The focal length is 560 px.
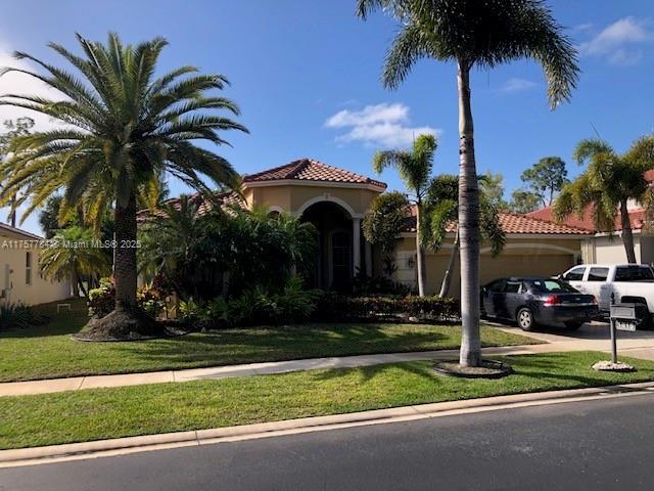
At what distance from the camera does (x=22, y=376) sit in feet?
30.8

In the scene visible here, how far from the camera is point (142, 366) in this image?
10.1m

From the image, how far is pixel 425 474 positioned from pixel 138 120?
11.6 meters

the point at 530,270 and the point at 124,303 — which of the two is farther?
the point at 530,270

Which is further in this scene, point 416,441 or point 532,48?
point 532,48

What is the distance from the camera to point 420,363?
33.2ft

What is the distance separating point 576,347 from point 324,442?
852 cm

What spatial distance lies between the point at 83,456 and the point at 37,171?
9.91 meters

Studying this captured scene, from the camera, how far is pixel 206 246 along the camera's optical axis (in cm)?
1566

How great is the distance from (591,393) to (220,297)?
10.1 m

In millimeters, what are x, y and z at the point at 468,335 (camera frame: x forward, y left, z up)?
(9508, -2423, -1530)

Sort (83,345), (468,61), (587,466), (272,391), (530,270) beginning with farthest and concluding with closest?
1. (530,270)
2. (83,345)
3. (468,61)
4. (272,391)
5. (587,466)

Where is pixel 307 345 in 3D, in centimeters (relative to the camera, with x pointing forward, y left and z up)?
(1208, 43, -217)

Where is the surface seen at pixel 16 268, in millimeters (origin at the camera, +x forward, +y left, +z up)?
(22500, 12563, -931)

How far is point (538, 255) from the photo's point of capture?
22.8m

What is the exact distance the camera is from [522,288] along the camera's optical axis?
15836mm

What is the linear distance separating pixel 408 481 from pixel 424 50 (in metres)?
8.35

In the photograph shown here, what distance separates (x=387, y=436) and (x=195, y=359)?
5.40m

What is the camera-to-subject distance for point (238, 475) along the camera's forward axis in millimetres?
5207

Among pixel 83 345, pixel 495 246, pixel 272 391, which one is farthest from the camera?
pixel 495 246

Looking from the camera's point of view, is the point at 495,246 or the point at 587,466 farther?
the point at 495,246

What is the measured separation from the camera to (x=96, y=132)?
1377 centimetres

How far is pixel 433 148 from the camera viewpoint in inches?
708
